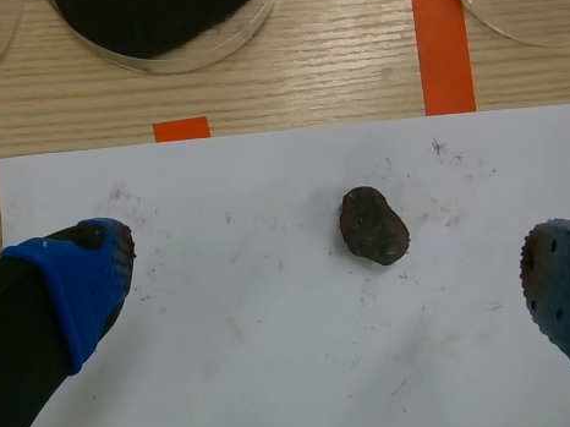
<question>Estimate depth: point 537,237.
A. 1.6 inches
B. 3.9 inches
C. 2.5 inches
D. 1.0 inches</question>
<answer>B</answer>
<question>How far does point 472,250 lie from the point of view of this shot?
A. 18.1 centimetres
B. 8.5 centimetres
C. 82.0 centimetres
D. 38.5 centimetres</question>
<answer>A</answer>
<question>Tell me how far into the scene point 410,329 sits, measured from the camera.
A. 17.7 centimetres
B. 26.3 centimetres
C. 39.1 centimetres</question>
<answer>A</answer>
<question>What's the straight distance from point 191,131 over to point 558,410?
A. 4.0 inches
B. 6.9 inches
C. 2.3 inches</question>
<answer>B</answer>
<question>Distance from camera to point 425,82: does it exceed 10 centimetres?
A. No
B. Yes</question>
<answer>B</answer>
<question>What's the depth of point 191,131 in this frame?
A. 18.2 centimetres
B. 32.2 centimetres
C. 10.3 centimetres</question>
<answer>A</answer>
